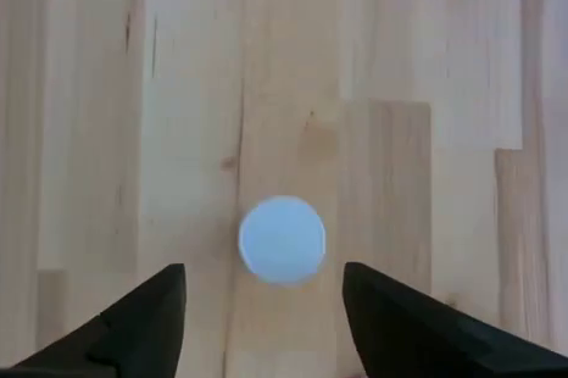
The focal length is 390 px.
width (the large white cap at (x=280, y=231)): 2.5 cm
